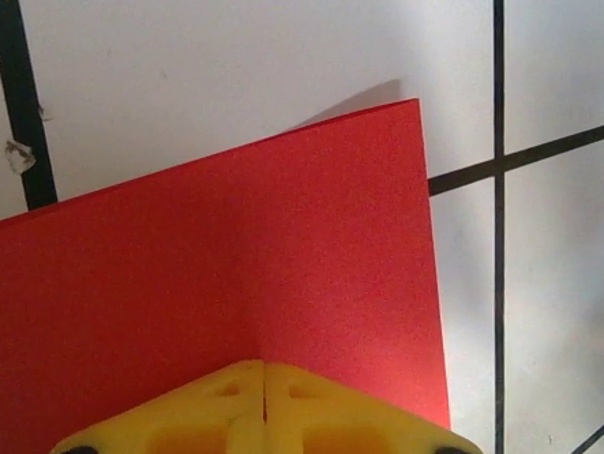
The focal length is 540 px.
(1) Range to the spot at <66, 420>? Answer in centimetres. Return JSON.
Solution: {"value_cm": 7.4}
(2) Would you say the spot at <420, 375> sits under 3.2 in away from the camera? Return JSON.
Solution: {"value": false}
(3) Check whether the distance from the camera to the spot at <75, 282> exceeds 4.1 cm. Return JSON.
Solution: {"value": true}
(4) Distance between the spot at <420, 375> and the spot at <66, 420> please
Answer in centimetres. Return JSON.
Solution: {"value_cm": 7.4}
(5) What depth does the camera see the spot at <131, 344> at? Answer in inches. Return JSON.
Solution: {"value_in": 3.0}
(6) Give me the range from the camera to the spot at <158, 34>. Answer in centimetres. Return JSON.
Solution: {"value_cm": 7.3}
